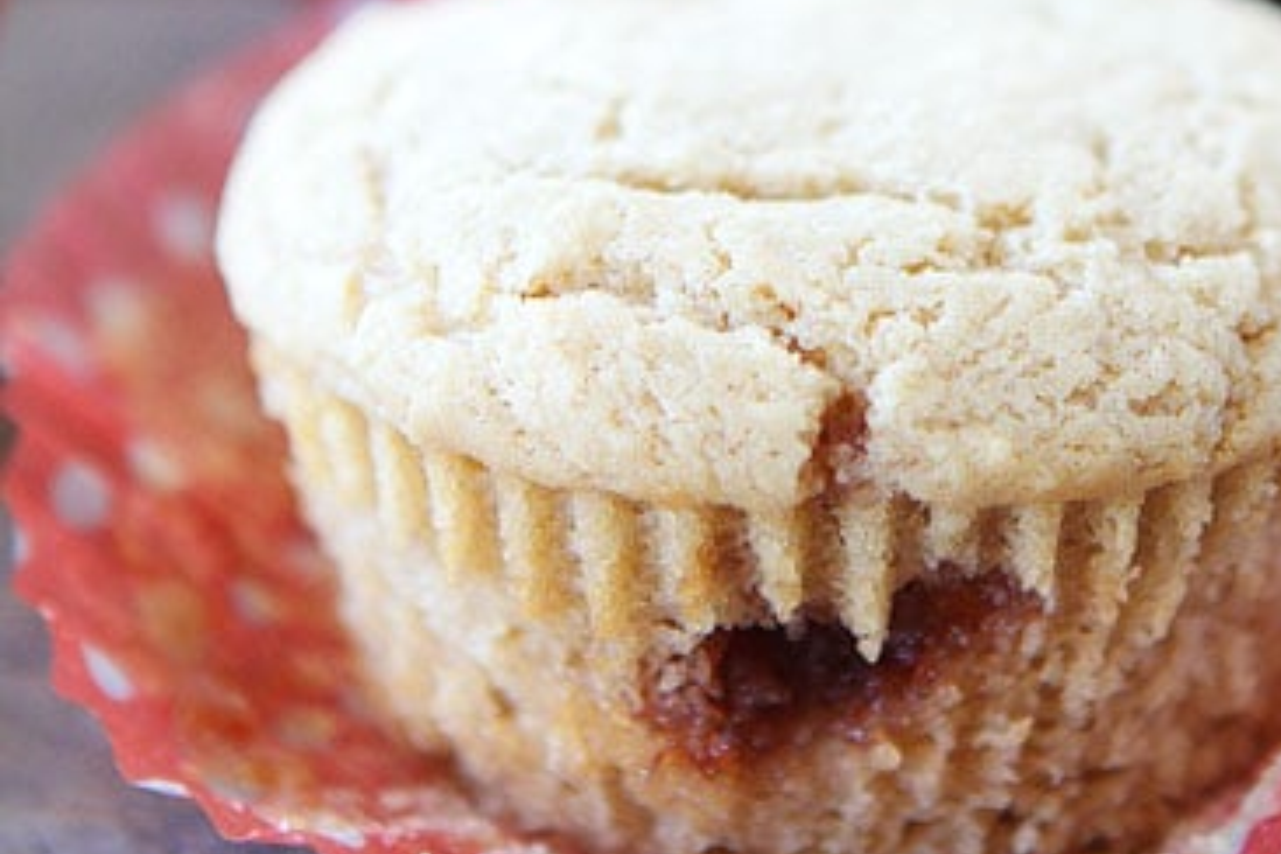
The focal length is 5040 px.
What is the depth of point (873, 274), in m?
0.27
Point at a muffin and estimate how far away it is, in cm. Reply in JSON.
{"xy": [838, 390], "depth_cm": 26.6}
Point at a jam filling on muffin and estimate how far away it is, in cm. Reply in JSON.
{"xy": [824, 670], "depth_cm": 27.5}
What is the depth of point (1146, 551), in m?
0.27
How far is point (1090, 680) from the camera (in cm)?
27.8
